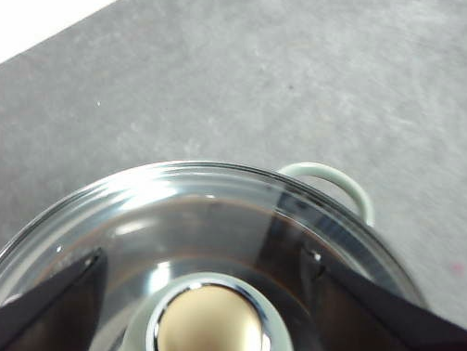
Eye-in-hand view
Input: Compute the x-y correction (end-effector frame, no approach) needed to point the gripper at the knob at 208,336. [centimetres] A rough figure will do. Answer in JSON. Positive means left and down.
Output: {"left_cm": 0, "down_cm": 4}
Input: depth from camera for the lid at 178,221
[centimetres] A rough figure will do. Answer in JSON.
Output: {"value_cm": 27}
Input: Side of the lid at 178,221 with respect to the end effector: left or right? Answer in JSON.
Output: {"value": "left"}
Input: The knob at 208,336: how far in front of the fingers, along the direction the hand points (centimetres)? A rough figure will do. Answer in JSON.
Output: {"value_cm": 1}
